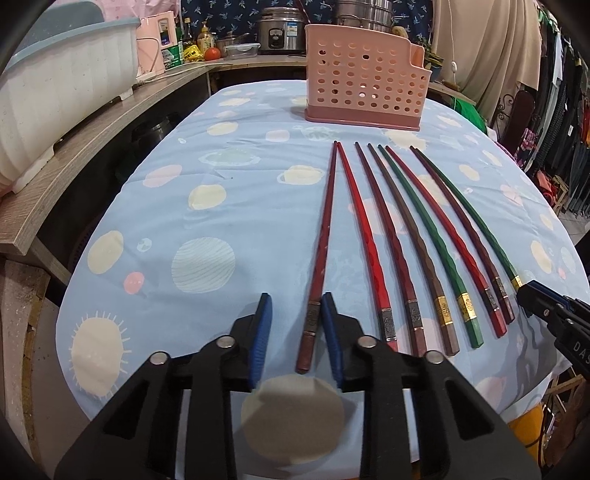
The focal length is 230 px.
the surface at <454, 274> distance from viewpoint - 13 cm
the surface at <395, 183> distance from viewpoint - 20 cm
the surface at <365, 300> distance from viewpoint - 13 cm
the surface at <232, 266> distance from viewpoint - 14 cm
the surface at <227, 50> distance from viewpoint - 68 cm
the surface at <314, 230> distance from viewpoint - 16 cm
